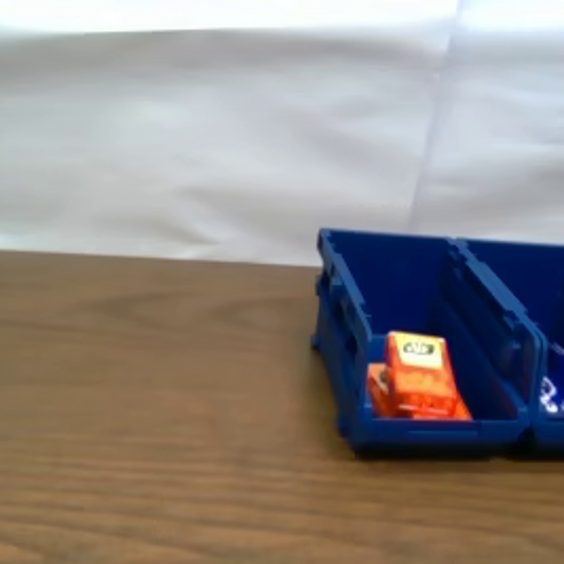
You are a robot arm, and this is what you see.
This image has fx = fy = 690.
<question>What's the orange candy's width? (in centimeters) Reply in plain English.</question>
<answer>Just about 5.0cm.</answer>
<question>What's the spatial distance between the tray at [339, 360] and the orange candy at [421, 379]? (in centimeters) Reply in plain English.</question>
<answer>About 5.6cm, straight-line.</answer>
